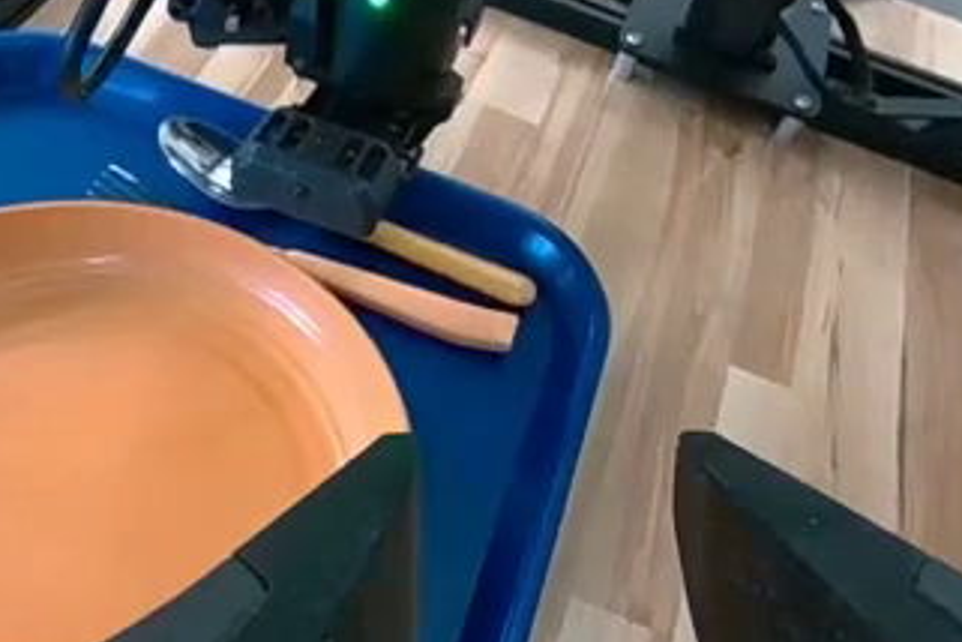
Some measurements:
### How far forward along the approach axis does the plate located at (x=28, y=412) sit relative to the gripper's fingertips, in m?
0.249 metres from the fingertips.

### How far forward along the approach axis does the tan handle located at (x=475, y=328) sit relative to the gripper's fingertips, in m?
0.318 metres from the fingertips.

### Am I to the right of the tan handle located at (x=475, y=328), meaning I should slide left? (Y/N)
Y.

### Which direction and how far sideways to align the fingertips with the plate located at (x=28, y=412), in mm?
About 187 millimetres left.

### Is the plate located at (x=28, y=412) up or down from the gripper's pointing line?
Shift down.

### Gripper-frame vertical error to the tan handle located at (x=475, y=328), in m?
Shift 0.102 metres down.

